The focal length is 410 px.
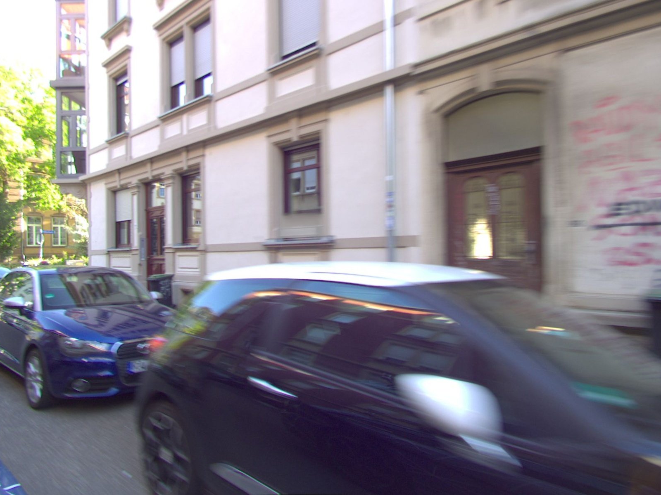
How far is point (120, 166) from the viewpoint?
464 inches

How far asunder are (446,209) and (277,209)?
3342 mm

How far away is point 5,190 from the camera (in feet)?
115

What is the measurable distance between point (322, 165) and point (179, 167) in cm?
449

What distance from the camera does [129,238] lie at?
11.4 metres

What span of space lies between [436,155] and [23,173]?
40.2 meters

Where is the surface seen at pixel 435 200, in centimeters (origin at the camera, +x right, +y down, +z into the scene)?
(146, -64, 587)

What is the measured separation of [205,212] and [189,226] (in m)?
1.45

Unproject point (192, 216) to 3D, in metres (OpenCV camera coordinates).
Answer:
(-3.62, -0.78, 10.56)

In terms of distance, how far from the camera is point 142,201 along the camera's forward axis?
11.3 metres

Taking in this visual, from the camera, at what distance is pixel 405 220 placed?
6226 millimetres

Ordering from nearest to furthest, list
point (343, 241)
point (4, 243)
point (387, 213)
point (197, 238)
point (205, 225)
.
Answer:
point (387, 213), point (343, 241), point (205, 225), point (197, 238), point (4, 243)

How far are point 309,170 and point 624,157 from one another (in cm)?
521

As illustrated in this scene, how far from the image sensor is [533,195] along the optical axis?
209 inches

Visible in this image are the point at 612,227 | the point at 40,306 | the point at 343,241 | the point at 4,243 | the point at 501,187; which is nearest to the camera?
the point at 40,306

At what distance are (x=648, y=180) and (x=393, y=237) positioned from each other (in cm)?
296

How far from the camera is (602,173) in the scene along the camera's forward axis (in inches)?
187

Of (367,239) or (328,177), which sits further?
(328,177)

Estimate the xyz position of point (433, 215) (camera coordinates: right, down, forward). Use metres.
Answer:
(1.43, -0.44, 5.86)

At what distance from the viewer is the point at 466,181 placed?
5.81 m

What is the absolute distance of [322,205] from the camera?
7.20 metres

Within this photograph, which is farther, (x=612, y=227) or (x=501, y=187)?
(x=501, y=187)

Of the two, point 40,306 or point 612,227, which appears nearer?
point 40,306
